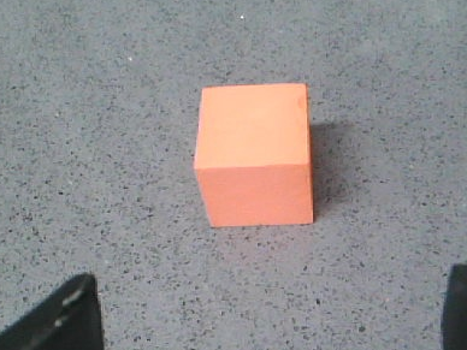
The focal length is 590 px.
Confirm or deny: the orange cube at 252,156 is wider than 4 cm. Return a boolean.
True
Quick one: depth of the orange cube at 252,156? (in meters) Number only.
0.307
